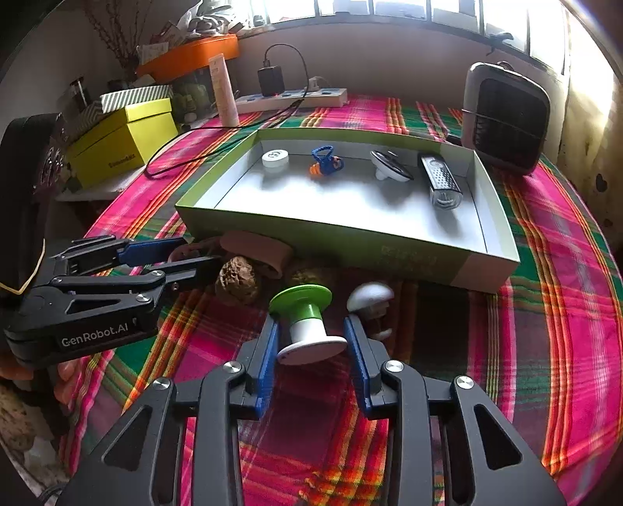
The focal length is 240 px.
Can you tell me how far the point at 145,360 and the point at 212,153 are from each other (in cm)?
27.2

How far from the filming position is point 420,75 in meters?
0.397

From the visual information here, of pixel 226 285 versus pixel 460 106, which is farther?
pixel 460 106

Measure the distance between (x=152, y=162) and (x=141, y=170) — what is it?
0.028 m

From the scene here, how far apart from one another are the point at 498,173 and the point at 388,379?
0.941 feet

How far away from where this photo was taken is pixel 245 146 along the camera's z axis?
229 mm

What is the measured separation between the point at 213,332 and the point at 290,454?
8.5 cm

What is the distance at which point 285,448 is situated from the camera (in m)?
0.091

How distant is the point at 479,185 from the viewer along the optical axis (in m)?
0.165

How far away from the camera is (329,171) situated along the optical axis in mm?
214

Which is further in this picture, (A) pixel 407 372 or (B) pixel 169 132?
(B) pixel 169 132

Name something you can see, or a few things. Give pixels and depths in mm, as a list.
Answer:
- shallow green box [312,227]: 132 mm
- yellow box [121,140]: 300 mm
- black grater [440,179]: 167 mm
- wrinkled walnut [238,280]: 127 mm
- green-topped white spool [308,325]: 105 mm

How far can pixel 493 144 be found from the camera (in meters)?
0.196

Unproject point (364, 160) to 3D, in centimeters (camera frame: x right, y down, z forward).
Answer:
(5.8, -10.5, 23.1)

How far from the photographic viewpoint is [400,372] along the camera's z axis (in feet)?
0.239

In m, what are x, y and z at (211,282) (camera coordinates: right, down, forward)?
(-0.064, 0.014, 0.147)

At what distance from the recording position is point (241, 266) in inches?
5.18

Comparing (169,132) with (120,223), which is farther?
(169,132)
